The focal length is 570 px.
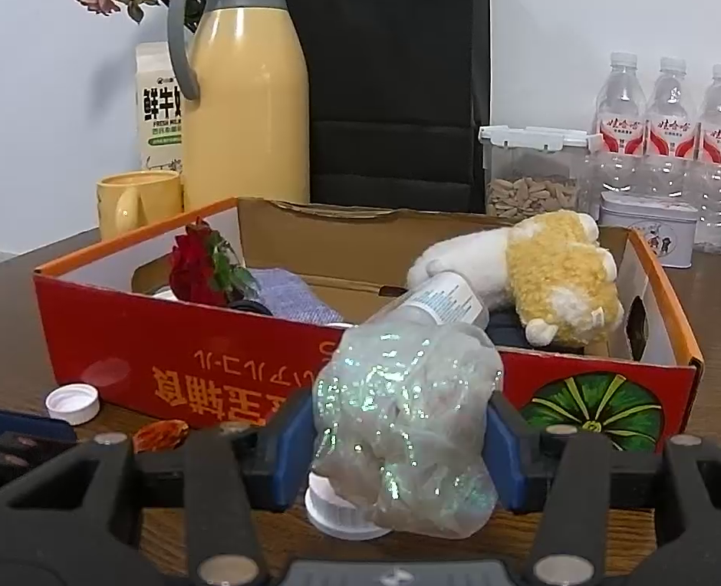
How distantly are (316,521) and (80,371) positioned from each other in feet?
0.540

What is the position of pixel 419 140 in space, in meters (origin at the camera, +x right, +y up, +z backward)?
(0.063, 0.165, -0.604)

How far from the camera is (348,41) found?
0.607 meters

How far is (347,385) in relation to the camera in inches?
5.30

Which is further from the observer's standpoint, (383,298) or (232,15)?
(232,15)

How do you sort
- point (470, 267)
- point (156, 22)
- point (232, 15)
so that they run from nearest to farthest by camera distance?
point (470, 267)
point (232, 15)
point (156, 22)

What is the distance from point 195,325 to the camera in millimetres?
240

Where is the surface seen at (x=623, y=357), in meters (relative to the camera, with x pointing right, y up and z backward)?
(0.149, -0.038, -0.298)

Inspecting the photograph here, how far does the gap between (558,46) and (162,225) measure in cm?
50.7

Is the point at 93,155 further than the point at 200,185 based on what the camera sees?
Yes

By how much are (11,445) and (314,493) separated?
4.44 inches

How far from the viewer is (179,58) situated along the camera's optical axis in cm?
48.8

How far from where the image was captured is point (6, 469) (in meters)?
0.129

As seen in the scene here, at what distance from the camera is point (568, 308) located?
10.38 inches

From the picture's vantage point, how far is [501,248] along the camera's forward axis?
32.3 centimetres

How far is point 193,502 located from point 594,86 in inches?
26.71

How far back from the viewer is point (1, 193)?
3.538 ft

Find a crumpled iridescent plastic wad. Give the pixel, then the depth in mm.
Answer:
[406,429], 125 mm
